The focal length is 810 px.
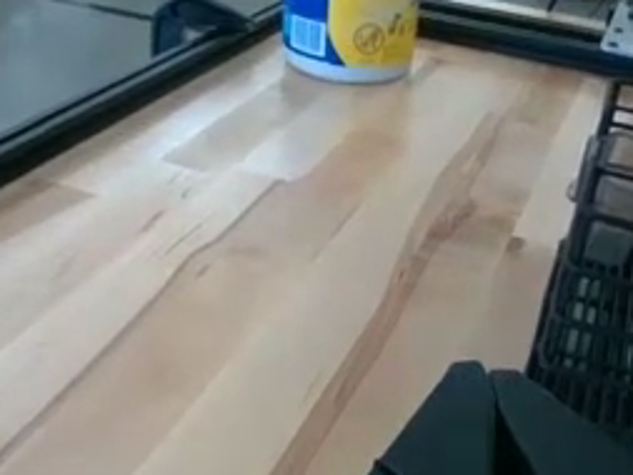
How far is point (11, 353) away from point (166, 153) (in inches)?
7.72

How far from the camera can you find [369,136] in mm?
578

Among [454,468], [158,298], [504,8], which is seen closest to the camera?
[454,468]

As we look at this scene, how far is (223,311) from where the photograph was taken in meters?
0.402

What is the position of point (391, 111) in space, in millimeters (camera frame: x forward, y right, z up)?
(621, 59, 96)

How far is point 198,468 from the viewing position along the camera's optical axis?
32.2 cm

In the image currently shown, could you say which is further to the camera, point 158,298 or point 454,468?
point 158,298

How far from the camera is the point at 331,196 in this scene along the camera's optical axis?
1.642 feet

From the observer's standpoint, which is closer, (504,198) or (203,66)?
(504,198)

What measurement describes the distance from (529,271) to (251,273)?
15.1 cm

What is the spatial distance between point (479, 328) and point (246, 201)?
0.555 ft

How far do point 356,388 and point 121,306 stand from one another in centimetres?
12.6

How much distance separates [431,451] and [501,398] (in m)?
0.018

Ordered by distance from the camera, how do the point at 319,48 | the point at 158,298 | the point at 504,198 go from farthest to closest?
1. the point at 319,48
2. the point at 504,198
3. the point at 158,298

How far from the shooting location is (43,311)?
0.402m

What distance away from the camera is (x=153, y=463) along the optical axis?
32.4cm

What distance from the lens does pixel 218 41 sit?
68.3 centimetres

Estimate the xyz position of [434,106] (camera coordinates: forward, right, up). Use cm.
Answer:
(63.7, 9.4, 10.4)

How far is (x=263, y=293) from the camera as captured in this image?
41.4 centimetres

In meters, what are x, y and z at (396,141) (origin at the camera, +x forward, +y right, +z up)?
(0.576, 0.059, 0.068)

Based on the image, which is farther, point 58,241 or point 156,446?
point 58,241

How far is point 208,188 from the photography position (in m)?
0.501

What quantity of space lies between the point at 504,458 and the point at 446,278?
0.347m
